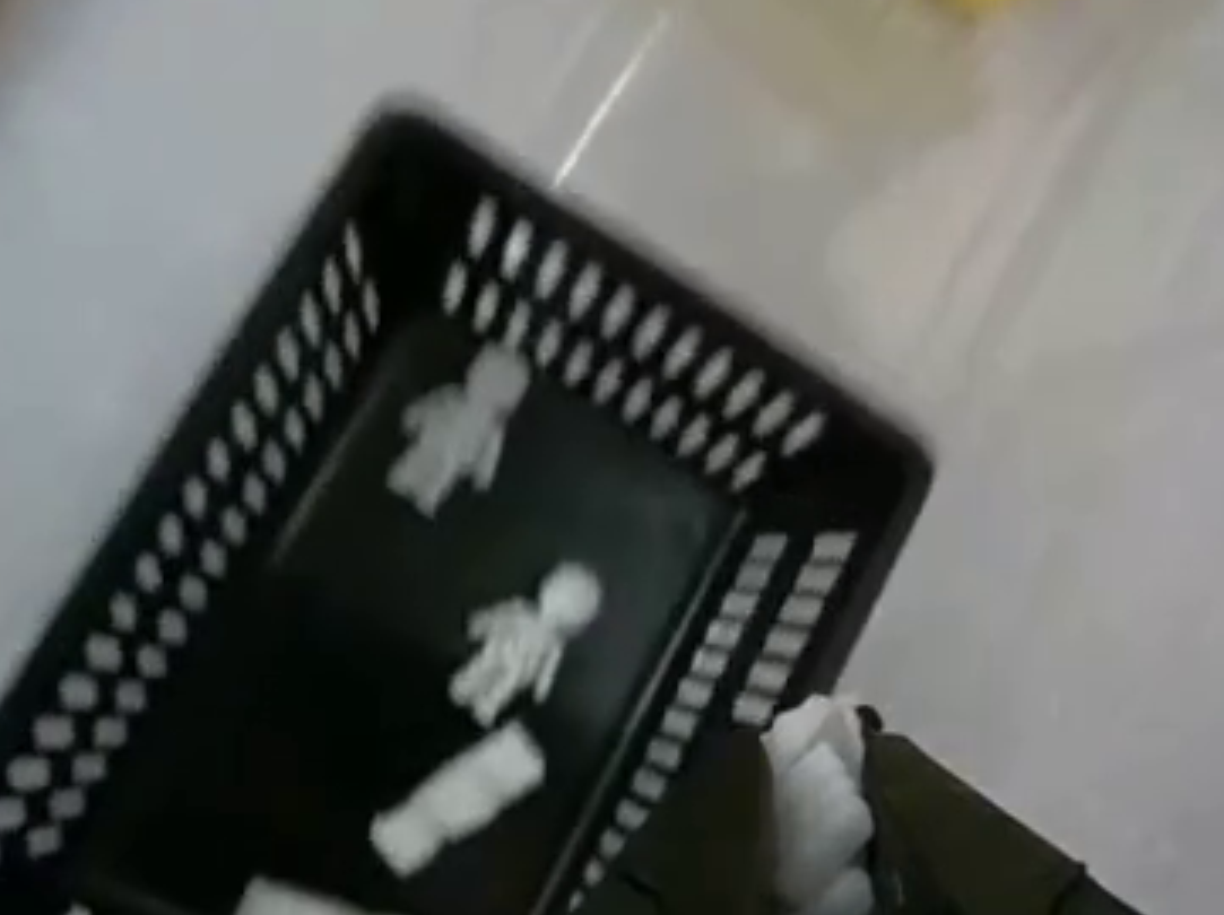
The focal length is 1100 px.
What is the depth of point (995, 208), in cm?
27.2
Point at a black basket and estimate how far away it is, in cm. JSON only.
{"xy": [225, 682], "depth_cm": 20.6}
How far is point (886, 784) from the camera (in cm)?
9.3
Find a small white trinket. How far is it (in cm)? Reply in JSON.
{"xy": [459, 415], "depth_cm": 21.6}
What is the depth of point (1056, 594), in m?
0.27
